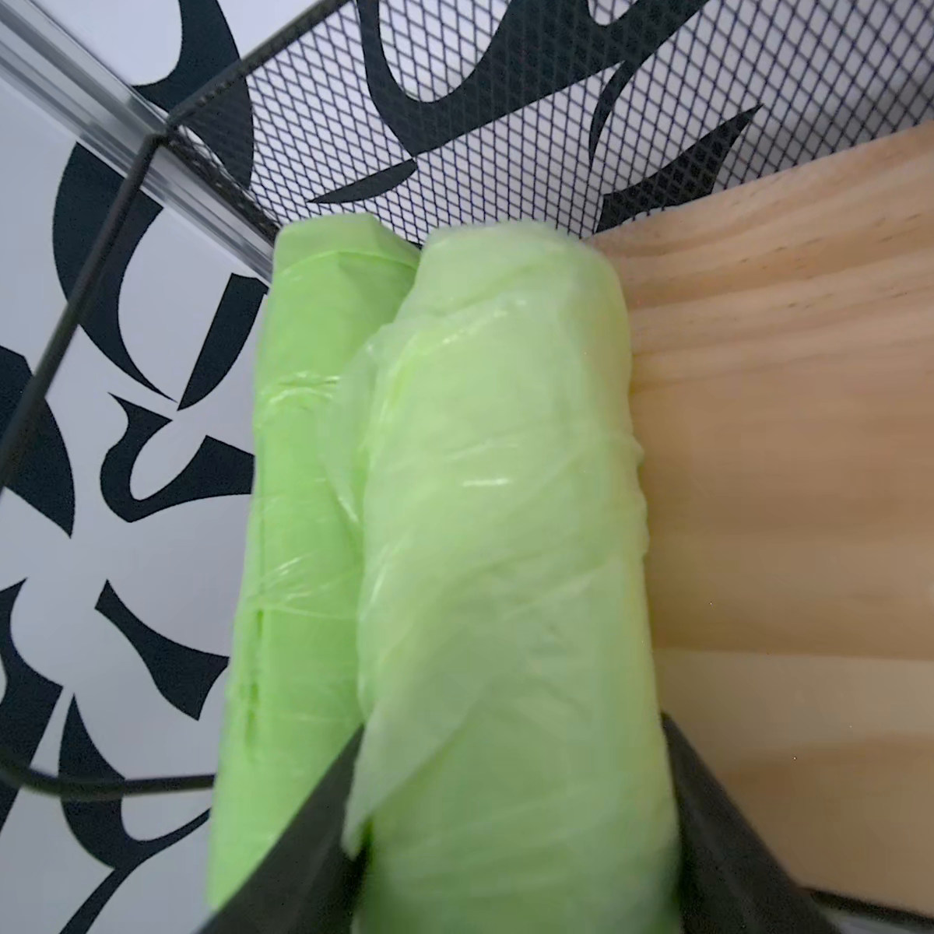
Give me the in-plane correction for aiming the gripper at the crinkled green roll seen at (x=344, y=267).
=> left: 4.5 cm, then up: 6.5 cm
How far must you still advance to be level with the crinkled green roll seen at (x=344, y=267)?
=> 8.7 cm
